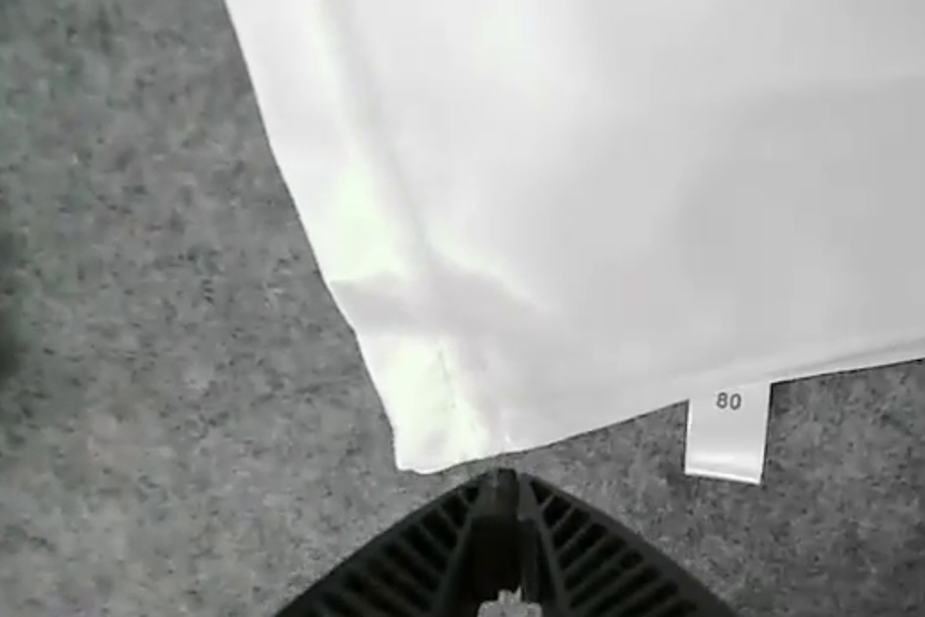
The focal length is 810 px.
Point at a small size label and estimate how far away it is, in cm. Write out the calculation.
Position in the image: (727, 431)
Opposite edges: (687, 425), (765, 433)
Span in pixels = √((765 − 687)² + (433 − 425)²) = 78 px
Actual span ≈ 1.5 cm
Distance = focal length × actual span / span in pixels = 810 × 1.5 / 78 = 15.6 cm
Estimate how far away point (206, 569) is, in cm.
17.1
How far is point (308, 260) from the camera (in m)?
0.149
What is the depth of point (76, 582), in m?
0.174
